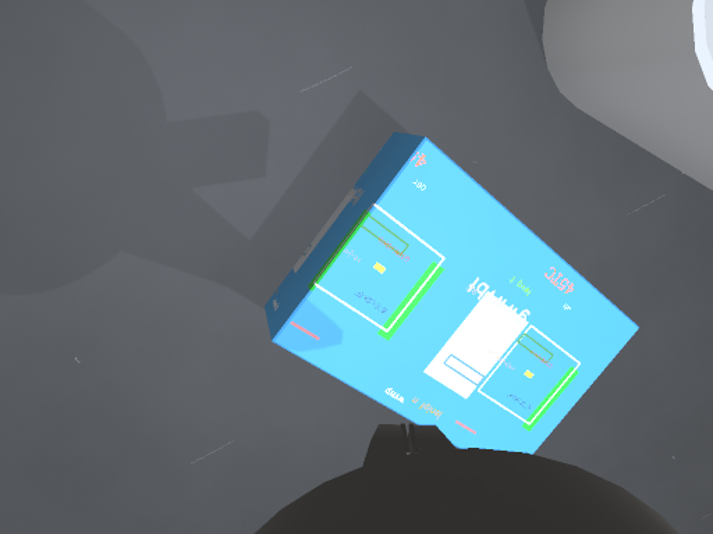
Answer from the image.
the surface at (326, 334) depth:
18.5 cm.
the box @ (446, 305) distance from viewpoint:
19.4 cm.
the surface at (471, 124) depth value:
21.2 cm.
